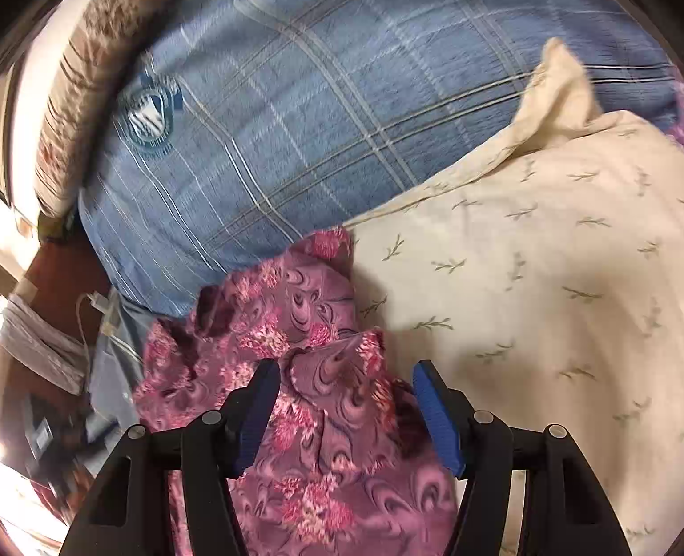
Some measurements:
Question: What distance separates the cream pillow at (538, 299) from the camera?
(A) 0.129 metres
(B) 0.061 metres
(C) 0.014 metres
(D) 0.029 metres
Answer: A

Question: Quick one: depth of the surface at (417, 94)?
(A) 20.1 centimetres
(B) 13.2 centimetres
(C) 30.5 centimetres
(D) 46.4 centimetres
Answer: A

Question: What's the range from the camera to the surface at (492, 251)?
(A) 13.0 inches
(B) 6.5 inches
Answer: B

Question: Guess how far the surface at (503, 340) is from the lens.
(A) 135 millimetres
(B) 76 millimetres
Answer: A

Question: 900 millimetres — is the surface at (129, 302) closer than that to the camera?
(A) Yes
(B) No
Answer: A

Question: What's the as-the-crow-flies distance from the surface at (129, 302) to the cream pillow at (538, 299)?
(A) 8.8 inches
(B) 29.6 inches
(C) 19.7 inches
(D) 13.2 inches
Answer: B

